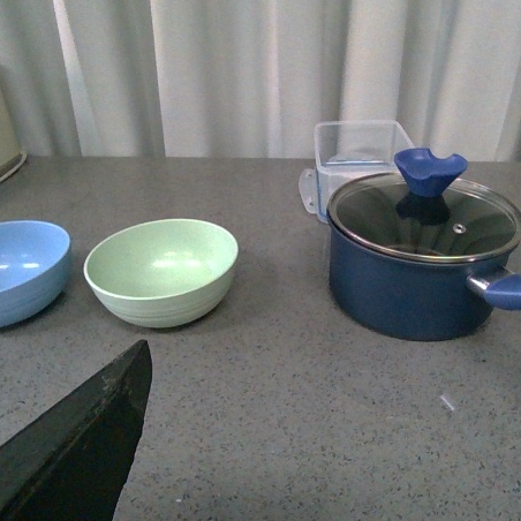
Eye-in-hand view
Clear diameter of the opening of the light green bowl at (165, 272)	5.1 inches
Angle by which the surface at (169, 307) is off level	75 deg
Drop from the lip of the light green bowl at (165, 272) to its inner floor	2.1 inches
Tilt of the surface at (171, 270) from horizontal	35 deg
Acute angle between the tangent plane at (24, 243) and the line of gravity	30 deg
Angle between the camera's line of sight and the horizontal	32 deg
